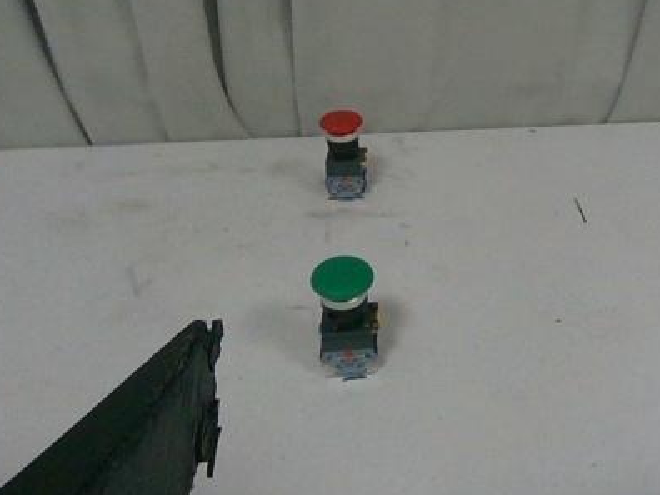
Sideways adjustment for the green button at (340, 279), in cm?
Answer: It comes to 4.8 centimeters left.
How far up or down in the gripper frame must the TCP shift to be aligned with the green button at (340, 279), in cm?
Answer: Shift 18.2 centimeters down.
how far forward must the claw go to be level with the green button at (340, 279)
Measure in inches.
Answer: 9.3 inches more.
